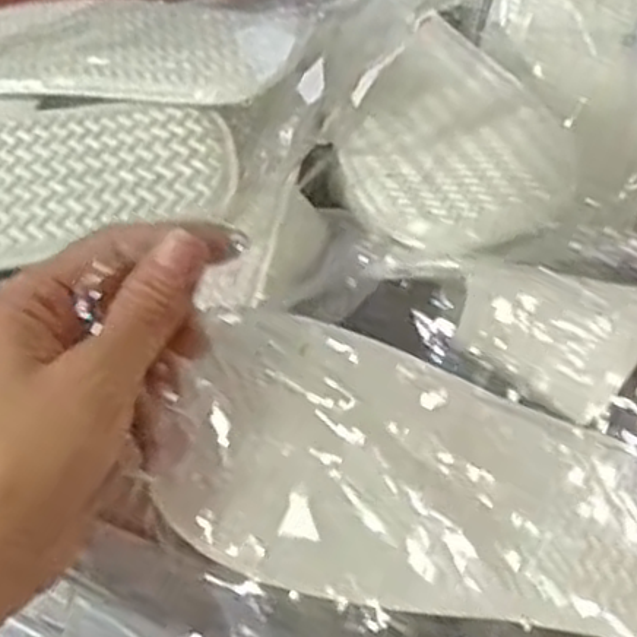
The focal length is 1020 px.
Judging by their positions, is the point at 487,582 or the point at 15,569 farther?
the point at 487,582

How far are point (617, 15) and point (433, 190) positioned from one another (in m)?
0.19

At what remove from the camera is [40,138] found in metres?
0.50

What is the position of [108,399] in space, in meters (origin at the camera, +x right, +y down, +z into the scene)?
(-0.061, 0.023, 0.307)

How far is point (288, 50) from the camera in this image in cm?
47.6

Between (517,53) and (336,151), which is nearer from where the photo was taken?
(336,151)

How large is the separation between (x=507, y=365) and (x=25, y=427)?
0.20 m

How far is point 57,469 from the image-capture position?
0.30m

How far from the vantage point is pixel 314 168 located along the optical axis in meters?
0.48

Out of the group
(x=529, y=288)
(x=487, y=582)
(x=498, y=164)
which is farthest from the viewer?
(x=498, y=164)

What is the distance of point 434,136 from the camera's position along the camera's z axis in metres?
0.49

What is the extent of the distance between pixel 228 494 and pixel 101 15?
320 mm

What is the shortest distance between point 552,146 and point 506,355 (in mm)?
113

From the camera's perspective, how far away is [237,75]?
1.592 feet

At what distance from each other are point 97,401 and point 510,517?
0.549 ft

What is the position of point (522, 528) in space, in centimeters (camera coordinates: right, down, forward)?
(7.7, 7.9, 38.6)

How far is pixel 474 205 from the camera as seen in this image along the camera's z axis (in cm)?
44.4

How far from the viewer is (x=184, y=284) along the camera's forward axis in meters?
0.33

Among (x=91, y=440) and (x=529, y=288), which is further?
(x=529, y=288)

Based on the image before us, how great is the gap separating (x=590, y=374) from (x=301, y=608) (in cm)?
14.7

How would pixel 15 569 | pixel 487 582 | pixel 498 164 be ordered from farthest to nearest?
pixel 498 164, pixel 487 582, pixel 15 569

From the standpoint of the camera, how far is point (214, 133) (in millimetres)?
495

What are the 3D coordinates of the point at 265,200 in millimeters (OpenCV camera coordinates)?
(-25, -55, 475)
